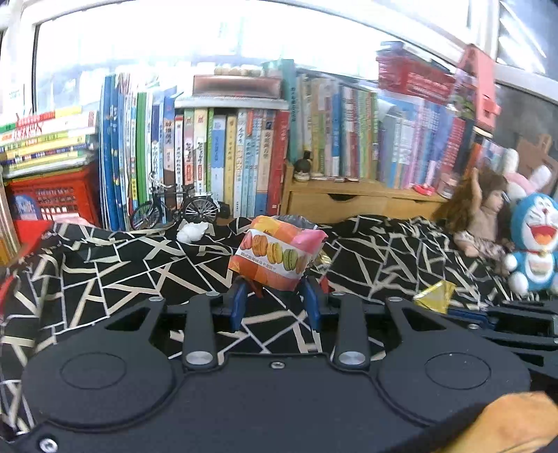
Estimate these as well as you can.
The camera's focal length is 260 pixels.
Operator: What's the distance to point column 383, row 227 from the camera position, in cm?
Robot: roughly 57.2 centimeters
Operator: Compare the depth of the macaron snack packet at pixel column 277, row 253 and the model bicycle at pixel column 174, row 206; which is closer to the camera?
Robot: the macaron snack packet
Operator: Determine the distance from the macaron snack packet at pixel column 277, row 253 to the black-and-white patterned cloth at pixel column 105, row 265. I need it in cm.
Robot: roughly 35.6 centimeters
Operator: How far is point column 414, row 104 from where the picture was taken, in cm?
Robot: roughly 49.5 centimeters
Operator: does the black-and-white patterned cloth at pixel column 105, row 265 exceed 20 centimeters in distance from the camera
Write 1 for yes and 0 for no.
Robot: 1
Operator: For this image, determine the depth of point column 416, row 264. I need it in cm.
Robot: roughly 47.6 centimeters
